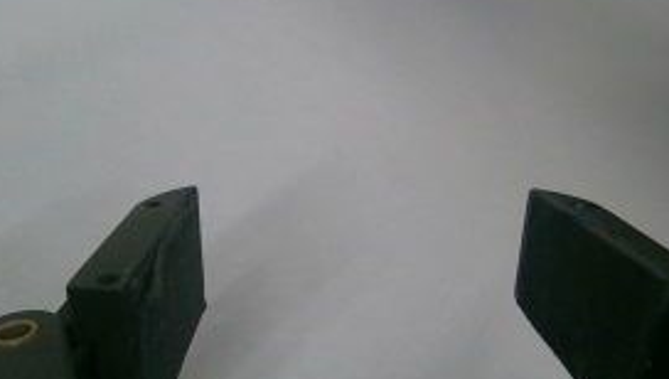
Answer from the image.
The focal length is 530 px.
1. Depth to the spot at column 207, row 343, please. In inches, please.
5.2 inches from the camera.
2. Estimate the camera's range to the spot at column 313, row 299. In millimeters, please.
Its depth is about 149 millimeters.
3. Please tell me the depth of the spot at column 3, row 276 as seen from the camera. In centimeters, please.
The spot at column 3, row 276 sits about 12.2 centimeters away.
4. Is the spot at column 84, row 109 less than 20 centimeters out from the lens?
Yes
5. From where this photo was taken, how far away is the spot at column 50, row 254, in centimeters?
The spot at column 50, row 254 sits about 12.8 centimeters away.
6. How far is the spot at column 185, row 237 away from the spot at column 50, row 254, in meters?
It comes to 0.060 meters.
